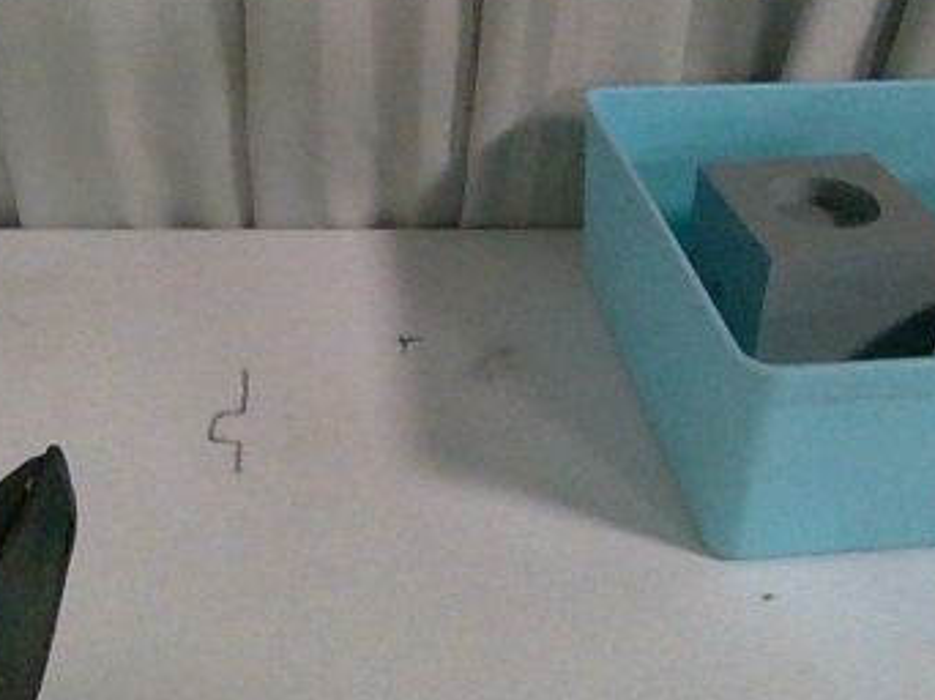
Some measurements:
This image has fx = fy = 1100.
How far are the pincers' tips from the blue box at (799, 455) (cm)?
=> Close to 32.8 cm.
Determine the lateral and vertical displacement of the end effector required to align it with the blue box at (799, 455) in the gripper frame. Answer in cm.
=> The gripper should go 13.8 cm right and 19.6 cm down.
